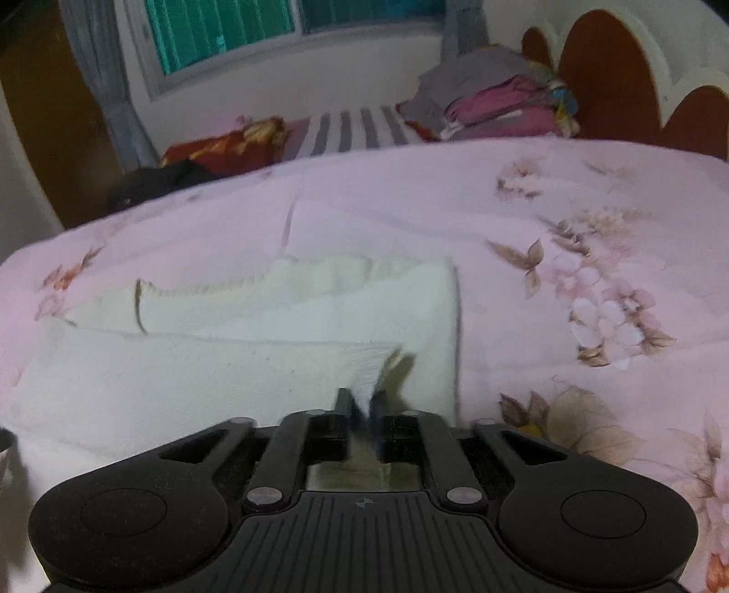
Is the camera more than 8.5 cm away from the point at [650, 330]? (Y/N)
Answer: Y
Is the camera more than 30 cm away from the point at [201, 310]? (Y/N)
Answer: N
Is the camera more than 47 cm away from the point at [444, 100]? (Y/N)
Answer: Y
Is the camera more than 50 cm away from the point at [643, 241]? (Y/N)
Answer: N
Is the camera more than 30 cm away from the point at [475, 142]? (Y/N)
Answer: Y
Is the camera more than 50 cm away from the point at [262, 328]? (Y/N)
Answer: N
